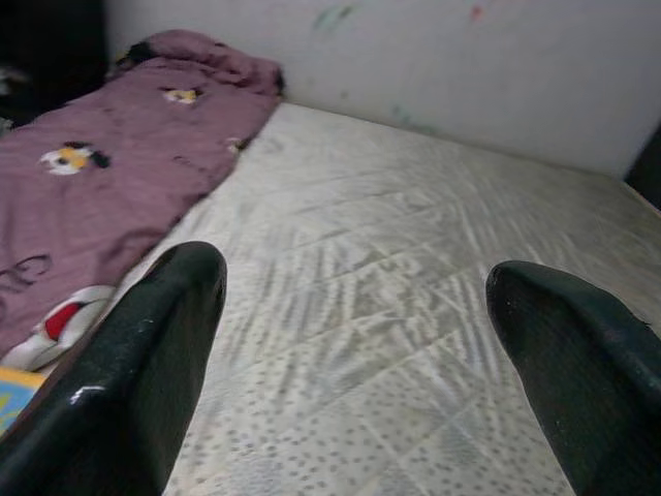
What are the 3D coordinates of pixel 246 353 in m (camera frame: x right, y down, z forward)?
(-0.110, 0.135, 0.534)

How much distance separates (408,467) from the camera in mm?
454

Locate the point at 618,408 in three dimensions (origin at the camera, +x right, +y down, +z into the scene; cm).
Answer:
(4.2, 2.4, 6.1)

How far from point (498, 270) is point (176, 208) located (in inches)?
27.78

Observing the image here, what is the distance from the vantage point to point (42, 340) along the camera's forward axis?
46.2 centimetres

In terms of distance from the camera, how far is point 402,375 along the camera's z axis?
556 mm

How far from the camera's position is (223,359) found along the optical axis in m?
0.521

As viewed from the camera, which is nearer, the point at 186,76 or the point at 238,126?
the point at 238,126

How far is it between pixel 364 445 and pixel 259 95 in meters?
1.070

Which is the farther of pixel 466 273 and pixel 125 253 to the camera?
pixel 466 273

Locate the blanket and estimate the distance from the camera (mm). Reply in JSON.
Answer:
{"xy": [94, 187], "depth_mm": 723}

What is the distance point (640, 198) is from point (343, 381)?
1.299 m

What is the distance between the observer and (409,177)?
1.086 meters

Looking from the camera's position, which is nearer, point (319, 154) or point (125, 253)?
point (125, 253)

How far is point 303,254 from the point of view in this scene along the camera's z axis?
0.726 meters

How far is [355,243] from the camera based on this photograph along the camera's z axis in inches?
31.05

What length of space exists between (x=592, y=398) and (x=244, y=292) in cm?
58.3

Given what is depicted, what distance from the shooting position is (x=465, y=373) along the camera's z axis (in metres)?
0.580
